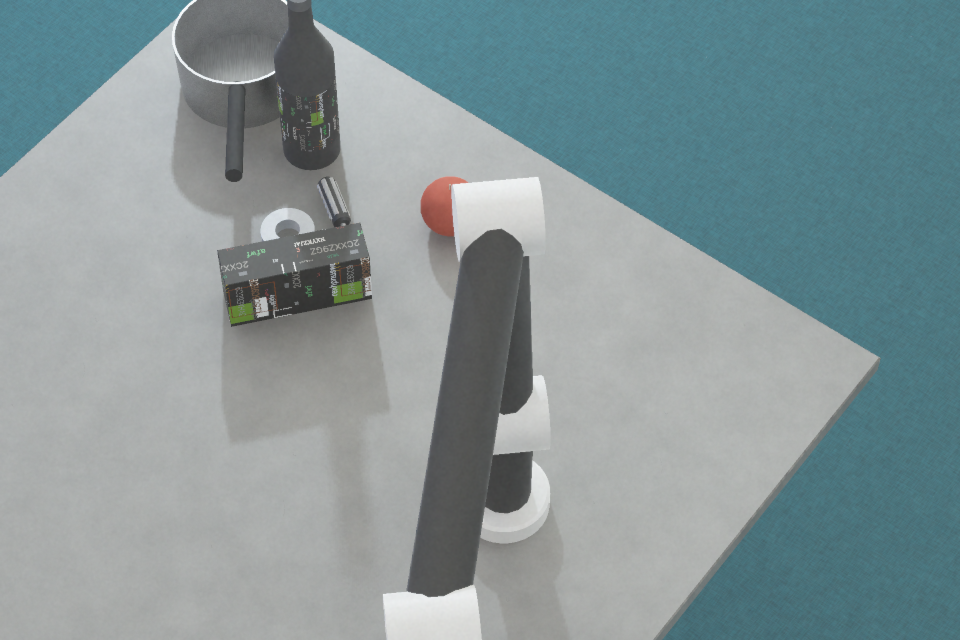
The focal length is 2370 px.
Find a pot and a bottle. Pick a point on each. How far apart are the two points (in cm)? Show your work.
Pot: at (230, 66), depth ≈ 319.5 cm
Bottle: at (307, 91), depth ≈ 296.9 cm
Offset across the image ≈ 13.3 cm
Depth offset = 319.5 - 296.9 = 22.6 cm
Total distance = √(offset across the image² + depth offset²) = √(13.3² + 22.6²) = 26.2 cm
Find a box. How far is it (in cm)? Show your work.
Location: (295, 274)
Edge pixels: (223, 288), (369, 259)
Size in pixels = √((369 - 223)² + (288 - 259)²) = 149 px
Real size ≈ 18.3 cm
Depth = focal length · real size / size in pixels = 2370 · 18.3 / 149 = 291.1 cm
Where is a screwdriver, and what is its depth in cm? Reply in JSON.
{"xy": [333, 202], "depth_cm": 304.1}
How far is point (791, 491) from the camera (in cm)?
356.2
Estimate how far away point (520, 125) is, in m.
3.96
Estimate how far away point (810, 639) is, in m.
3.42
